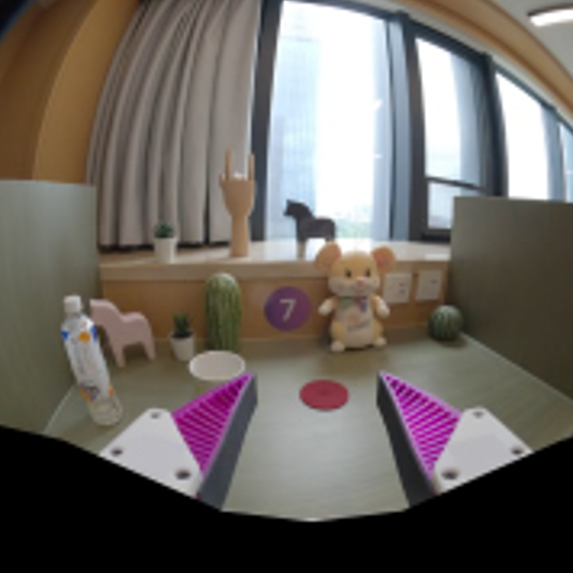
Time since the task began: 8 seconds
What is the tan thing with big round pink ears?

It is a plush toy that looks like a mouse.

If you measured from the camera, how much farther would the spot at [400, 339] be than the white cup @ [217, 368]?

I'd say 22.1 cm.

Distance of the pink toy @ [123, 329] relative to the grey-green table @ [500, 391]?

It comes to 80.2 cm.

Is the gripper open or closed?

It is open.

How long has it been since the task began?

It has been 8 seconds since the task began.

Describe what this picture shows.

A gripper with magenta ribbed fingers reaches over a desk by a window, with a bottle, a bowl, cactus decorations, a plush toy and a flat red disc on it.

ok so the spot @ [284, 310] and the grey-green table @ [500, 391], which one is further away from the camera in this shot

Looks like the spot @ [284, 310].

